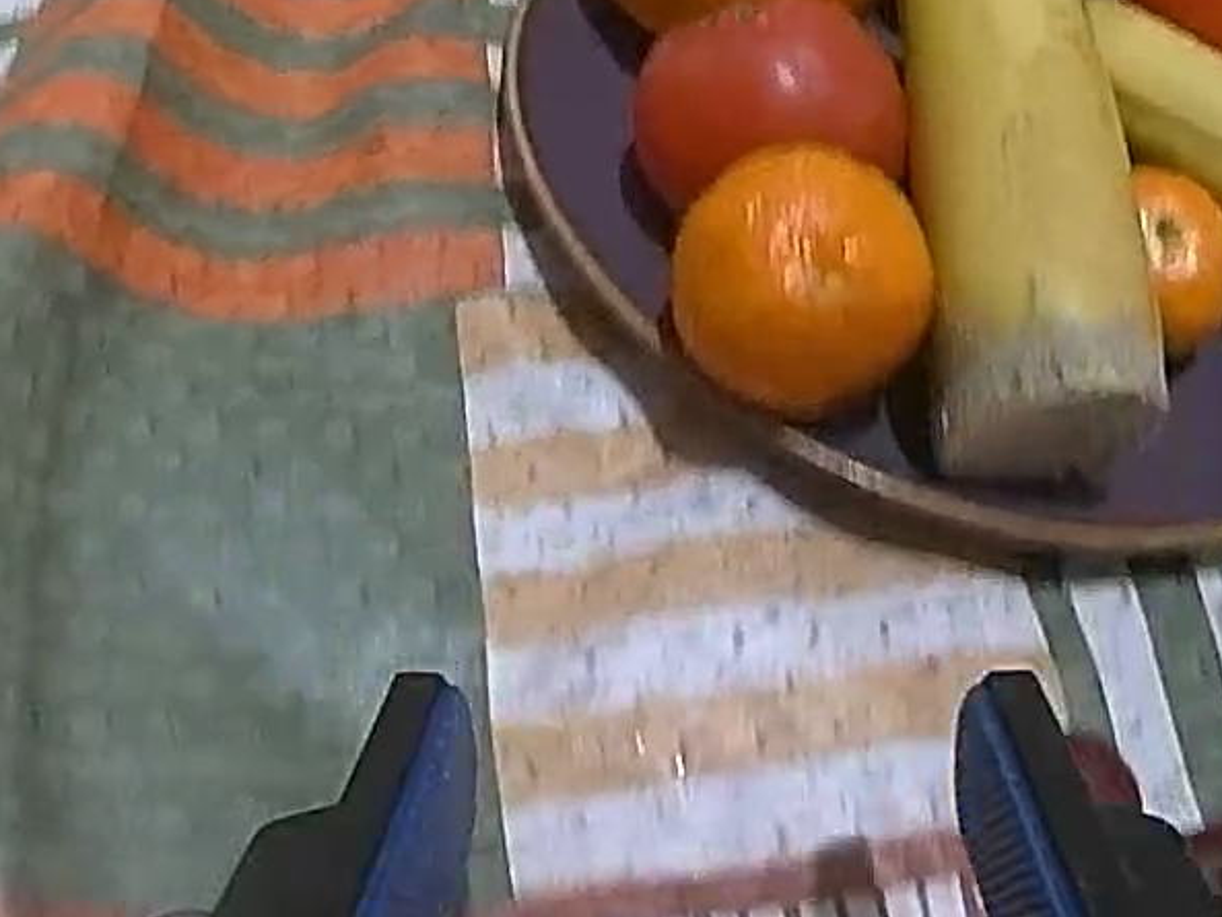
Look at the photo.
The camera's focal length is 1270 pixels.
the small orange @ (804, 277) width, estimated: 38 millimetres
Distance (the red tomato @ (736, 81), the small orange @ (804, 277)): 42 millimetres
